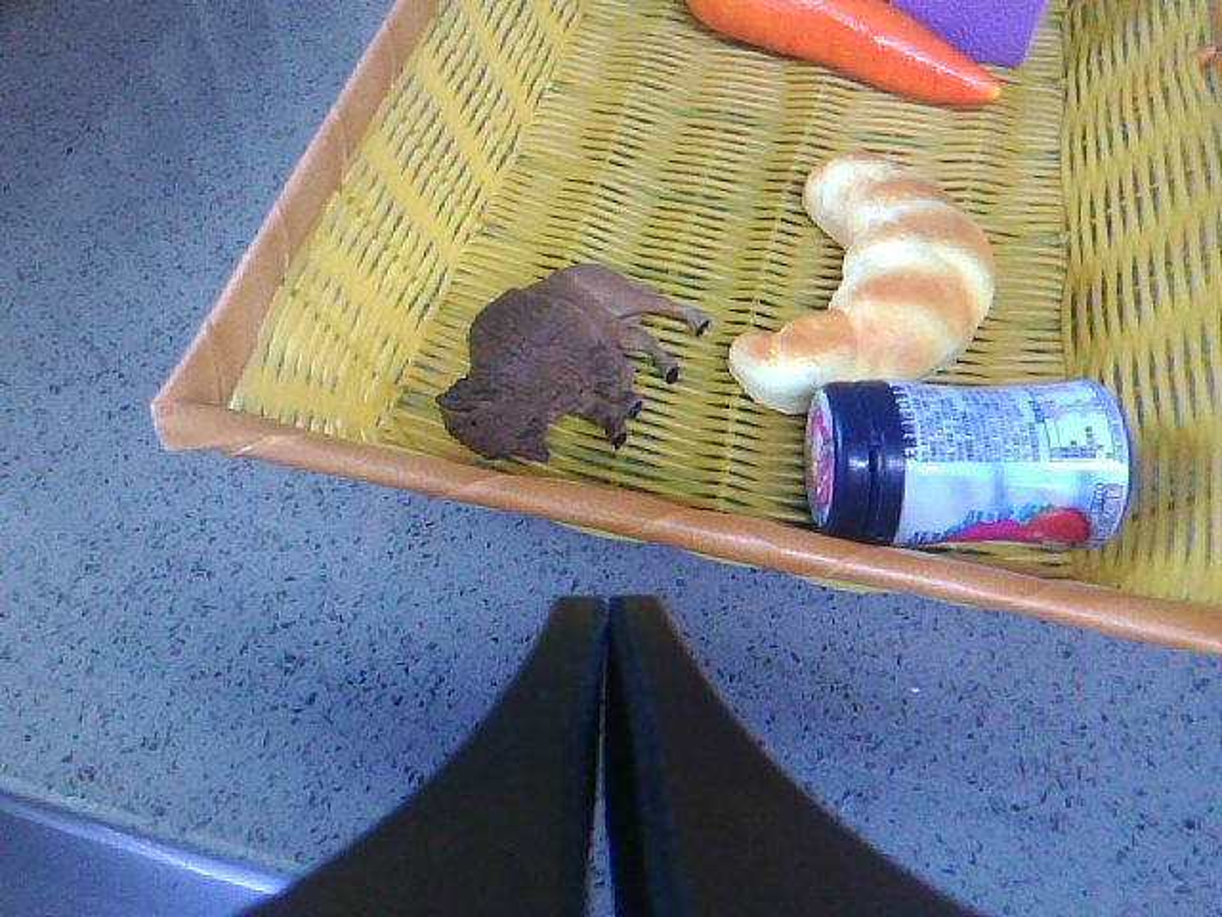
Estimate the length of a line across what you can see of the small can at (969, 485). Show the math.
True size ~ 4.3 cm
Endpoints: (969, 386), (969, 539)
Size in the image = 539 - 386 = 153 px
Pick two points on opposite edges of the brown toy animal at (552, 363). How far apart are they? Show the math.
True size ~ 5.9 cm
Endpoints: (474, 323), (639, 409)
Size in the image = sqrt((639 - 474)**2 + (409 - 323)**2) = 186 px
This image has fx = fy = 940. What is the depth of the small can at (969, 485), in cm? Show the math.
Depth = focal length * true size / size in the image = 940 * 4.3 / 153 = 26.4 cm
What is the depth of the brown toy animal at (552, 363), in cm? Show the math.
Depth = focal length * true size / size in the image = 940 * 5.9 / 186 = 29.8 cm
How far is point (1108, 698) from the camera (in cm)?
27.2
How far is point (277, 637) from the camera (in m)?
0.28
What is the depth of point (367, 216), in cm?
29.4
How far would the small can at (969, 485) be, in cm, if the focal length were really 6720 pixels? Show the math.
Depth = focal length * true size / size in the image = 6720 * 4.3 / 153 = 188.9 cm
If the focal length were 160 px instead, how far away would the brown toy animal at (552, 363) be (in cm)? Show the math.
Depth = focal length * true size / size in the image = 160 * 5.9 / 186 = 5.1 cm
